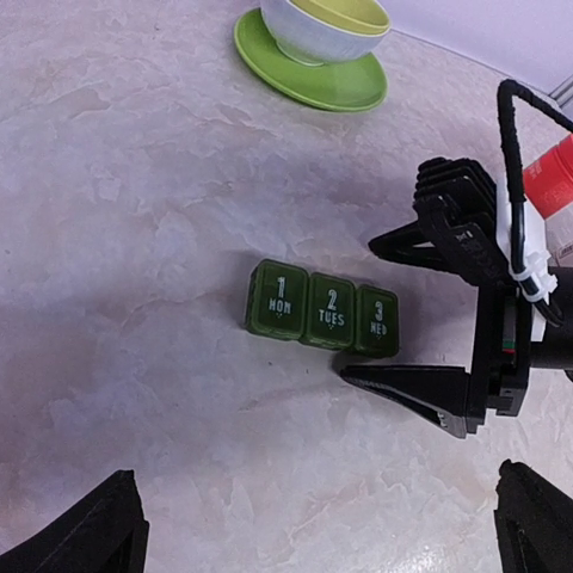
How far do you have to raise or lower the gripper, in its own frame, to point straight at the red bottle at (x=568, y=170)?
1.6 in up
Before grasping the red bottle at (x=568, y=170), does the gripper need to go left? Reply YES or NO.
NO
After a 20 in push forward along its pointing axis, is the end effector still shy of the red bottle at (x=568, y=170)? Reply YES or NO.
NO
